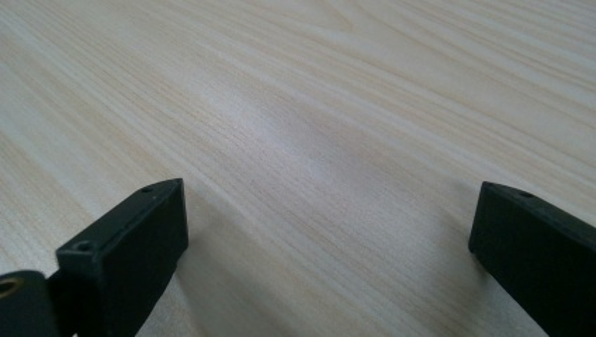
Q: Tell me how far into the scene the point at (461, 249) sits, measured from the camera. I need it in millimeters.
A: 98mm.
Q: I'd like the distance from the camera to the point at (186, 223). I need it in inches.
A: 3.7in.
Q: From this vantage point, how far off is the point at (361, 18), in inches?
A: 5.9in.
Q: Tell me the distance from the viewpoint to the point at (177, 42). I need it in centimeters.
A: 14.2cm.
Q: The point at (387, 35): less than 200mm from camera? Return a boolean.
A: True
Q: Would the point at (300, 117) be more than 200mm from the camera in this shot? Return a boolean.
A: False
